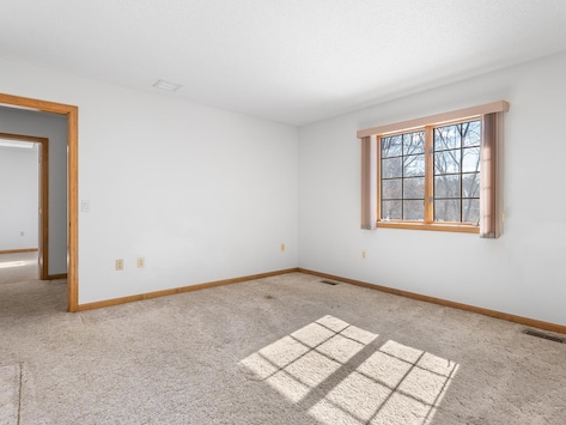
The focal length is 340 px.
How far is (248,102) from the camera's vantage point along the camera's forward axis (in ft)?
14.5

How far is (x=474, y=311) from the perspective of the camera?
3376 mm

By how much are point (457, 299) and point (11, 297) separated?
516 centimetres

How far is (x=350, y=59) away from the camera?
10.1 feet

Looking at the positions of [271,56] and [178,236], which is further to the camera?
[178,236]

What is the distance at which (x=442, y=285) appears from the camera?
3.66 meters

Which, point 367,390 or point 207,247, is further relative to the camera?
point 207,247

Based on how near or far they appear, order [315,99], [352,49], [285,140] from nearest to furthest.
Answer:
[352,49], [315,99], [285,140]

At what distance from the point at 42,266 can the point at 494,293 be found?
6.05 metres

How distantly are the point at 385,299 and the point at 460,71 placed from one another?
101 inches

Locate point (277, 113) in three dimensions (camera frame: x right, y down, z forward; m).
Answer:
(-0.07, -1.43, 4.90)

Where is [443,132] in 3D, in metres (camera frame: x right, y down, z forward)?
(1.82, -0.91, 3.74)

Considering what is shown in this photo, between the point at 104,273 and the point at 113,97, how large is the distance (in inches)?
76.2

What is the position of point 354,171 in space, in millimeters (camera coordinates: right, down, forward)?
(1019, -571, 4694)

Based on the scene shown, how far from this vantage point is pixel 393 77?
346 centimetres

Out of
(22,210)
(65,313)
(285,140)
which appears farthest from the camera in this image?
(22,210)

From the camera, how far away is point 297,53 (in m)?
2.98

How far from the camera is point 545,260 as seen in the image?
2.90 meters

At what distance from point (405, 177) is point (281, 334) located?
2.49 meters

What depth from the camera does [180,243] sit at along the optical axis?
4.37m

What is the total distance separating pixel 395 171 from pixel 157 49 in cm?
298

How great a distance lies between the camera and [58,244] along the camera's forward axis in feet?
17.8

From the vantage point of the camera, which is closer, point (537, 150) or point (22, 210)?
point (537, 150)
